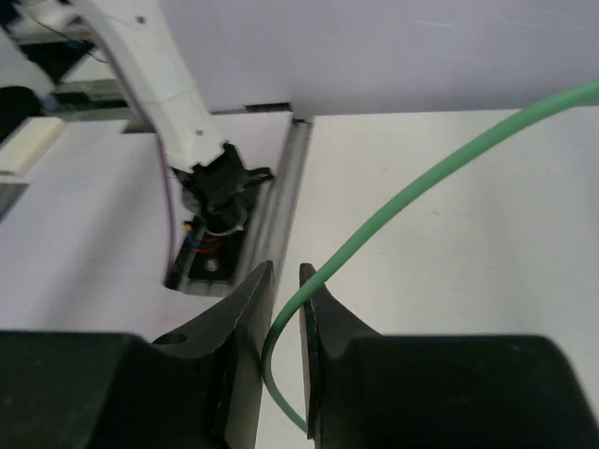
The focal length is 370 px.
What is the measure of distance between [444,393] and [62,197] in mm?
791

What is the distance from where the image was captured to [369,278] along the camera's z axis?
1.567 feet

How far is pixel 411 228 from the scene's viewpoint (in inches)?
20.44

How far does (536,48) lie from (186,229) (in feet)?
2.09

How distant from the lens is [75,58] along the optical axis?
1.11m

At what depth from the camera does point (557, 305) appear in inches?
16.45

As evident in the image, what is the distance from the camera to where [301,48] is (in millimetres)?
667

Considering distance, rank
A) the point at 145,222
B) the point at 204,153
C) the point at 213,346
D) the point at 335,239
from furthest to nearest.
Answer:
the point at 145,222 → the point at 335,239 → the point at 204,153 → the point at 213,346

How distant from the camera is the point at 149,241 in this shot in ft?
1.89

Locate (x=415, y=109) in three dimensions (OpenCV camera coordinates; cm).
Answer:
(22.7, -22.5, 72.5)

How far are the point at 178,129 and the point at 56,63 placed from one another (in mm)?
1026

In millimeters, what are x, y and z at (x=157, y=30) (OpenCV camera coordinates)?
(-135, -185, 355)

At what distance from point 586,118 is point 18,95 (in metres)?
1.53

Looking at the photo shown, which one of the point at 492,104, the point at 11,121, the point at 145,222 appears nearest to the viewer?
the point at 145,222

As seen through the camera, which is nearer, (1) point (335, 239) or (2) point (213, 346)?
(2) point (213, 346)

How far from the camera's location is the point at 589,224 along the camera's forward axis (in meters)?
0.48

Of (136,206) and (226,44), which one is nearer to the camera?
(136,206)

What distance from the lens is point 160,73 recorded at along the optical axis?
369mm

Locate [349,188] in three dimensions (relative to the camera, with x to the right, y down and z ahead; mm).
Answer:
(79, -57, 589)

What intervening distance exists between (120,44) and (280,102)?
0.45m

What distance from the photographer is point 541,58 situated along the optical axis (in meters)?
0.62

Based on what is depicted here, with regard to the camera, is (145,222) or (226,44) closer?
(145,222)

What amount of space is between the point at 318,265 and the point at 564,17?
21.24 inches
